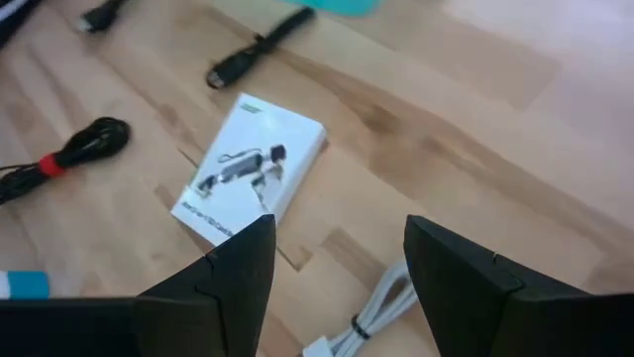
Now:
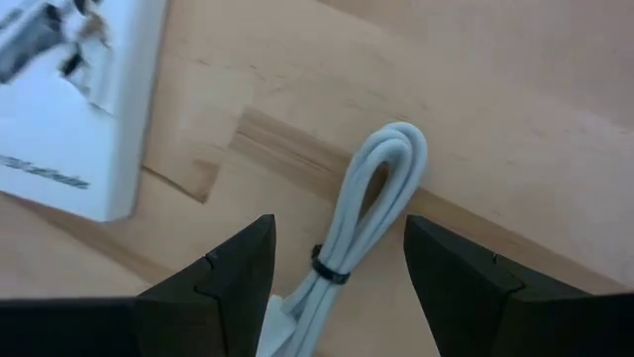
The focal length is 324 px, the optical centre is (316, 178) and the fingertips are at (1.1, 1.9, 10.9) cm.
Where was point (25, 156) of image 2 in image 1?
[218, 219]
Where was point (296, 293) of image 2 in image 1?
[338, 338]
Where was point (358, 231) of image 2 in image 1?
[381, 312]
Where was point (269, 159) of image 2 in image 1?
[341, 257]
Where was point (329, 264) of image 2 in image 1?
[361, 325]
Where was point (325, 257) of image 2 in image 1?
[359, 320]
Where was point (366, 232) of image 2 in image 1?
[385, 314]
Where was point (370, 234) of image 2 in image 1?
[387, 316]
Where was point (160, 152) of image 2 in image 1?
[283, 237]
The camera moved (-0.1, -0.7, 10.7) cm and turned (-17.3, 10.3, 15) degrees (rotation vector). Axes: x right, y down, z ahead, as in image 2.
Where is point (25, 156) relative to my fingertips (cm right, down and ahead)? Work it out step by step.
Same point in image 1: (218, 219)
Lens distortion: small
Corrected for the turn = (218, 219) rotated by (17.3, -10.3, -15) degrees = (153, 155)
Shift in x = 153 - 25 = 128 px
Pixels from centre = 153 - 316 = -163 px
Depth = (focal length · move right - pixels from centre · move ahead) / shift = (324 · (-0.1) - (-163) · 10.7) / 128 = (-32.4 - (-1744.1)) / 128 = 1711.7 / 128 = 13.4 cm
Right of the camera ≈ -12.2 cm
Down from the camera ≈ -0.9 cm
Offset = (right, down, depth) - fingertips = (-12.2, -0.9, 13.4) - (1.1, 1.9, 10.9) = (-13.3, -2.8, 2.5) cm
If I closed now, would that point be between the fingertips? no
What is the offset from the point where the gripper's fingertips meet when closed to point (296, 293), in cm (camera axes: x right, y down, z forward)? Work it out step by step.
Same point in image 1: (338, 338)
Lens distortion: small
Corrected for the turn = (338, 338) rotated by (17.3, -10.3, -15) degrees = (305, 227)
Shift in y = 227 - 293 = -66 px
Pixels from centre = 227 - 178 = 49 px
Depth = (focal length · move down - pixels from centre · move ahead) / shift = (324 · (-0.7) - 49 · 10.7) / (-66) = (-226.8 - 524.3) / (-66) = -751.1 / (-66) = 11.4 cm
Right of the camera = (x - centre x) · depth / focal length = (296 - 316) · 11.4 / 324 = -0.7 cm
Down from the camera = (y - centre y) · depth / focal length = (293 - 178) · 11.4 / 324 = 4.0 cm
Offset = (right, down, depth) - fingertips = (-0.7, 4.0, 11.4) - (1.1, 1.9, 10.9) = (-1.8, 2.1, 0.5) cm
If I closed now, would that point be between the fingertips? no
